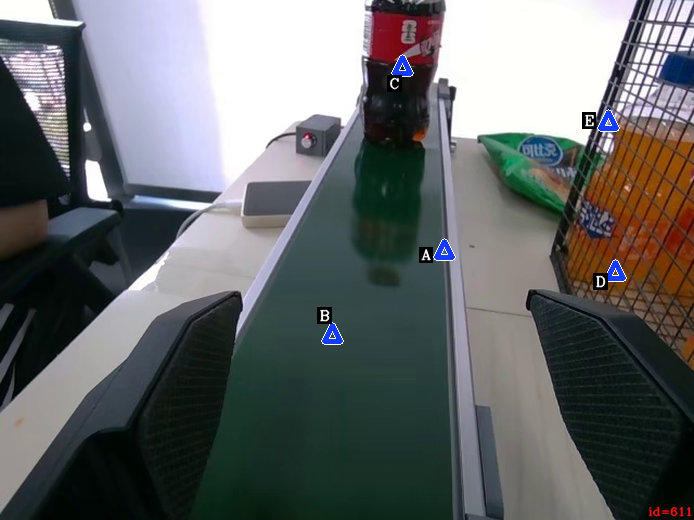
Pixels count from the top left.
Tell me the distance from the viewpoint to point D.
0.305 meters
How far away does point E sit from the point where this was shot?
0.303 meters
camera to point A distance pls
0.228 meters
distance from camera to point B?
0.175 meters
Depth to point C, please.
0.321 meters
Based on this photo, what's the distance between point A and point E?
0.182 meters
